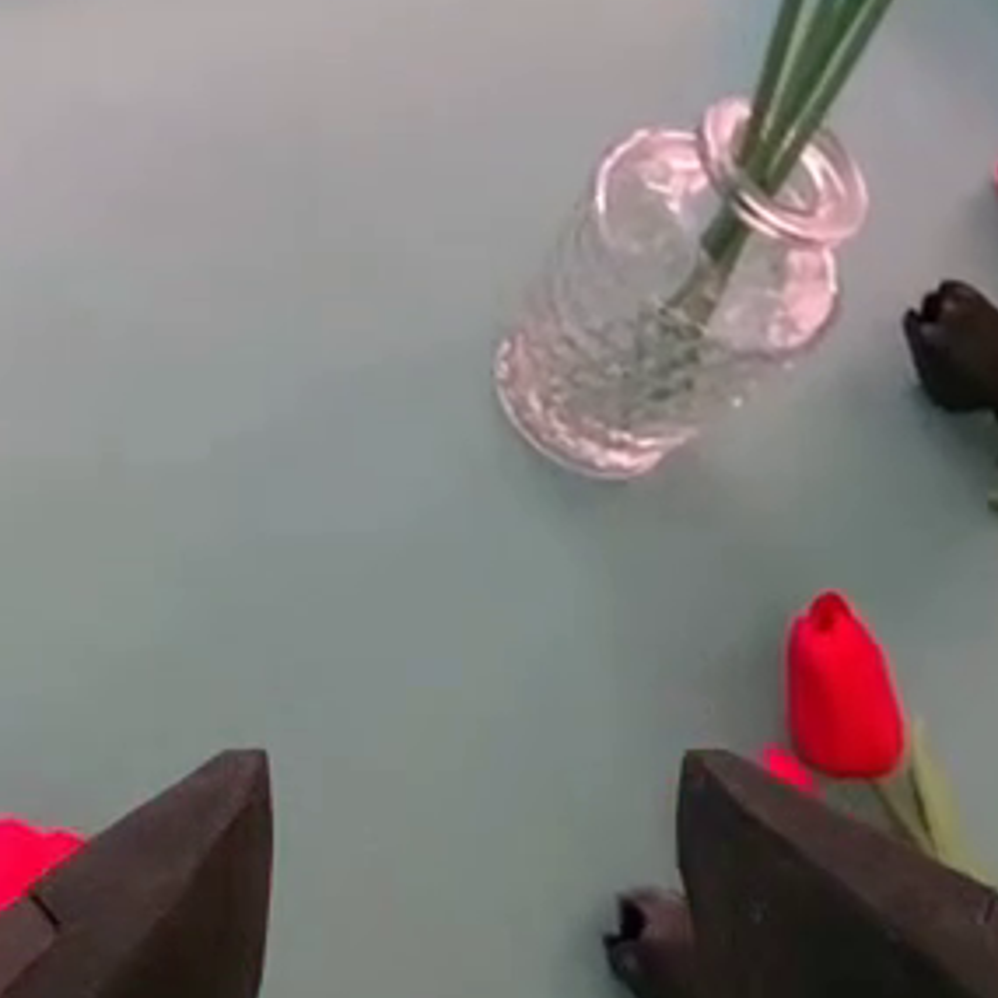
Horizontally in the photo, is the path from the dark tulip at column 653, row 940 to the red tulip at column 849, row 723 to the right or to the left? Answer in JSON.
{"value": "right"}
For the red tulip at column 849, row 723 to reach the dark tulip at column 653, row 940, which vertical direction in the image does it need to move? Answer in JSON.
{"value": "down"}
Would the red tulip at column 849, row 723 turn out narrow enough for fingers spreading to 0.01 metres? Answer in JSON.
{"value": false}
